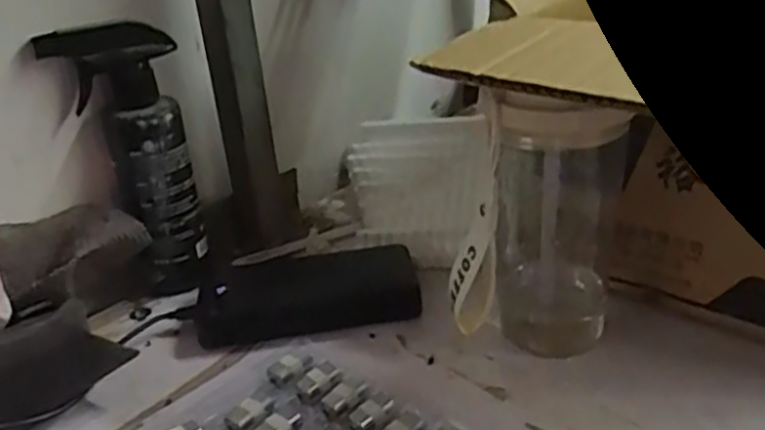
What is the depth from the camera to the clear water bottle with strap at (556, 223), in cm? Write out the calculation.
Opposite edges: (566, 102), (531, 354)
True span parallel to the image plane ≈ 16.1 cm
Span in pixels = √((566 − 531)² + (354 − 102)²) = 254 px
Focal length ≈ 740 px
Depth = focal length × true span ÷ span in pixels = 740 × 16.1 ÷ 254 = 46.9 cm
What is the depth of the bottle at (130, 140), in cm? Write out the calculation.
Opposite edges: (69, 29), (197, 286)
True span parallel to the image plane ≈ 21.5 cm
Span in pixels = √((197 − 69)² + (286 − 29)²) = 287 px
Depth = focal length × true span ÷ span in pixels = 740 × 21.5 ÷ 287 = 55.4 cm
